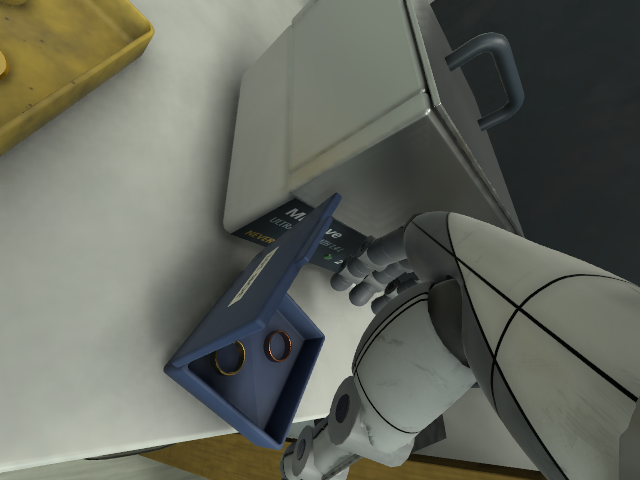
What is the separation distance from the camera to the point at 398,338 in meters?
0.083

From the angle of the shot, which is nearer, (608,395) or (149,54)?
(608,395)

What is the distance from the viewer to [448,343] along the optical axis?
0.077 meters

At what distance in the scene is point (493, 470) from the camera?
0.332 metres

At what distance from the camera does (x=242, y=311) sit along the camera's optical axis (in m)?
0.113

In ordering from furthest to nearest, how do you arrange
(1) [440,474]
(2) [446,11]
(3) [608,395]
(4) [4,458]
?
(2) [446,11] > (1) [440,474] > (4) [4,458] > (3) [608,395]

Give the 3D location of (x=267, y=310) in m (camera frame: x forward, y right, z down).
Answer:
(0.097, -0.017, 0.023)

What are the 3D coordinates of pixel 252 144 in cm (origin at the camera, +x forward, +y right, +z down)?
(21.7, -5.0, -7.0)

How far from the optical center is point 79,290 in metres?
0.149

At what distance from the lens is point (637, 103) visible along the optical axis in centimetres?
28.5

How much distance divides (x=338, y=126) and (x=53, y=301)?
0.164 m

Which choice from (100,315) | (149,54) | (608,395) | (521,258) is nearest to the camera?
(608,395)

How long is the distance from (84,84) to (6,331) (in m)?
0.129

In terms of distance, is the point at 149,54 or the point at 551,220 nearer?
the point at 149,54

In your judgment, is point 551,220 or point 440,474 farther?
point 440,474

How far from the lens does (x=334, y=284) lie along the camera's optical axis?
0.214 metres

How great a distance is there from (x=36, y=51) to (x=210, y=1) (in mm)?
197

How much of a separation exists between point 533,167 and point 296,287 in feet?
0.967

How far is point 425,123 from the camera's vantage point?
12.5 centimetres

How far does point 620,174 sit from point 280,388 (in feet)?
1.186

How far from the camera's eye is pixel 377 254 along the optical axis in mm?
166

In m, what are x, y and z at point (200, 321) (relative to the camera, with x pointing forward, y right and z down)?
(0.189, -0.077, 0.052)

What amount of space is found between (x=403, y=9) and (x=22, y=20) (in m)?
0.209
